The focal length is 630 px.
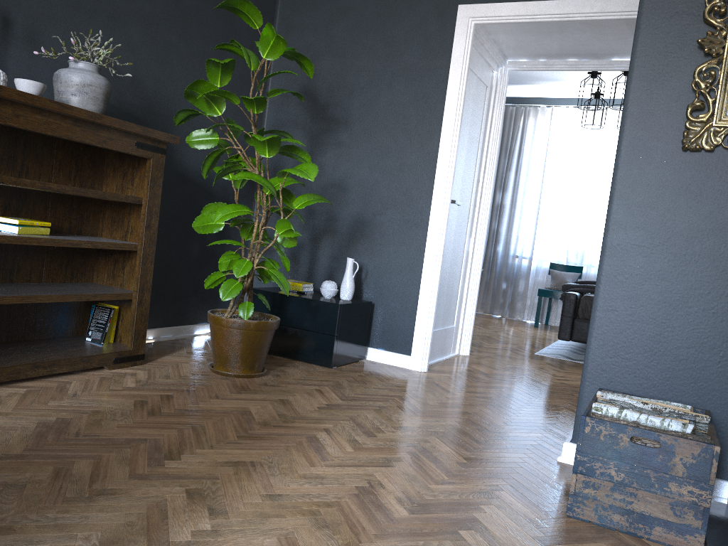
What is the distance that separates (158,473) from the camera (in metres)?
1.90

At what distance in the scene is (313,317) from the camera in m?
3.75

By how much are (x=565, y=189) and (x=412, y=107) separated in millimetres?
4553

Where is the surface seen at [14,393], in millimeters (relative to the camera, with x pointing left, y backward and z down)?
(1381, -2491, 436)

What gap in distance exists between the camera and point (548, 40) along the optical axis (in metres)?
4.14

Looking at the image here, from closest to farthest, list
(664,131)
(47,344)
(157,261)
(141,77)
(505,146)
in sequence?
(664,131)
(47,344)
(141,77)
(157,261)
(505,146)

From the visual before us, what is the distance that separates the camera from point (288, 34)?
4.44 metres

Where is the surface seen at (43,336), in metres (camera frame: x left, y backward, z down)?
(1.58, -3.11, 0.26)

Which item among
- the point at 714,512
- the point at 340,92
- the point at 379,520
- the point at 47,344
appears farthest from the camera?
the point at 340,92

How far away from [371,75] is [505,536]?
3.18m

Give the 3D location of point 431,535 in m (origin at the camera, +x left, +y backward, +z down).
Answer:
(-0.18, -1.72, 0.69)

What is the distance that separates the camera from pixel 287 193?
11.1ft

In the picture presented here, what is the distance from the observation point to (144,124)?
3.55 m

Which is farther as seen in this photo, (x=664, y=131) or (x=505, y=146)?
(x=505, y=146)

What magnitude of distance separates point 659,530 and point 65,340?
107 inches

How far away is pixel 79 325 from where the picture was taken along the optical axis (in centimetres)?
330

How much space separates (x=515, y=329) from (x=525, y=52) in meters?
3.43

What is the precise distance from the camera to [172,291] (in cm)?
394

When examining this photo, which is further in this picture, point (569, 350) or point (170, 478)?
point (569, 350)

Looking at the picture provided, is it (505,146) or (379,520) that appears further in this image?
(505,146)

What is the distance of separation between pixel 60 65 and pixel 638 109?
2.61 m

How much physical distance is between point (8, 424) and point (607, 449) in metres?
1.96

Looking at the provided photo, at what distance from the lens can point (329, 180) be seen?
169 inches
